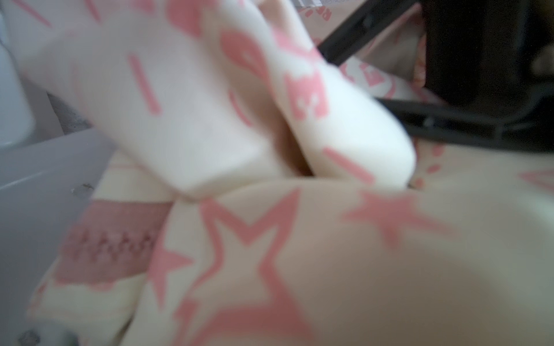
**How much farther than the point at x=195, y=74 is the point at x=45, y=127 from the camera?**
9.6 cm

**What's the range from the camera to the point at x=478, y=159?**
6.4 cm

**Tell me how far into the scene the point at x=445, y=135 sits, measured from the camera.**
6.3 cm

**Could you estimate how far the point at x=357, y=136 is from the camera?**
5.5 cm

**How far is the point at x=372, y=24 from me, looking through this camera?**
6.4 cm

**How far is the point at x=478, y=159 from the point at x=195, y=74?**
9.1 cm

